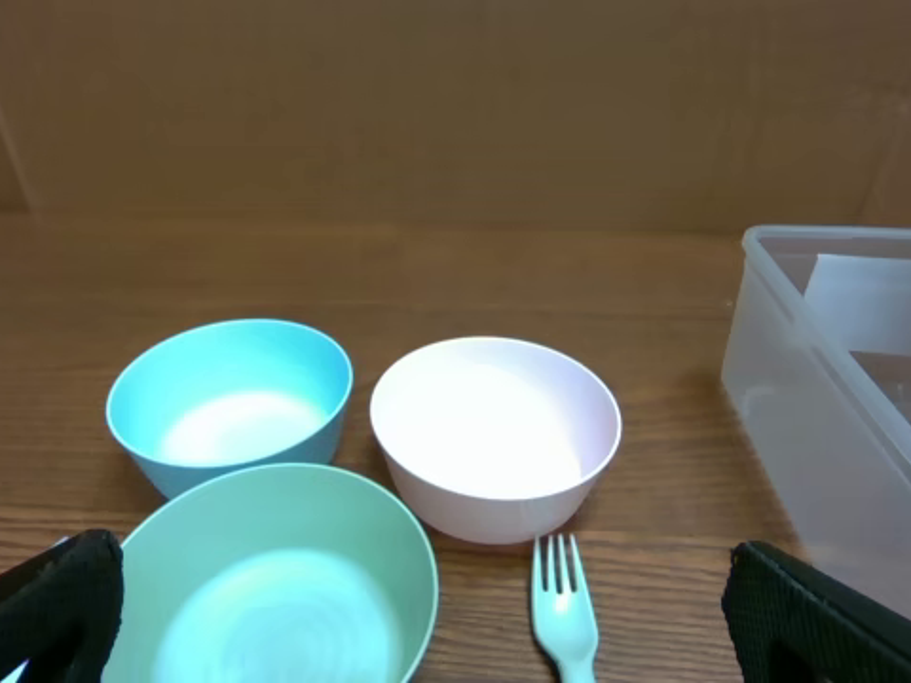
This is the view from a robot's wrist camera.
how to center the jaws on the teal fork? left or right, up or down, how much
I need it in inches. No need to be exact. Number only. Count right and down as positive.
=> 2, 5
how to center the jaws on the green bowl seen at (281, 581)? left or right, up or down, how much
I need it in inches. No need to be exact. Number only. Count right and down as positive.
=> -2, 5
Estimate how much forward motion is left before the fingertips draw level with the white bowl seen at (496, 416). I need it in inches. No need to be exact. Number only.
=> 9
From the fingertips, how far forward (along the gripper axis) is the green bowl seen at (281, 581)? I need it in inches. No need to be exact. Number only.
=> 5
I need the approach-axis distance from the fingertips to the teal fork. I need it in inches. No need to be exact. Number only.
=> 4
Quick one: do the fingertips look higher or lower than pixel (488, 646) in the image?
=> Higher.
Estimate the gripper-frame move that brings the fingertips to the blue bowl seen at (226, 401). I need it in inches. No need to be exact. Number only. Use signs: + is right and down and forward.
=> -5, 5, 9
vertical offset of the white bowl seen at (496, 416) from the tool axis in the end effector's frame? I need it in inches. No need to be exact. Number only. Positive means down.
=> 5
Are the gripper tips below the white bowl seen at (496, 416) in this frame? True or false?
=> True.
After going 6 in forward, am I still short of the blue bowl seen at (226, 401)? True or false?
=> True.
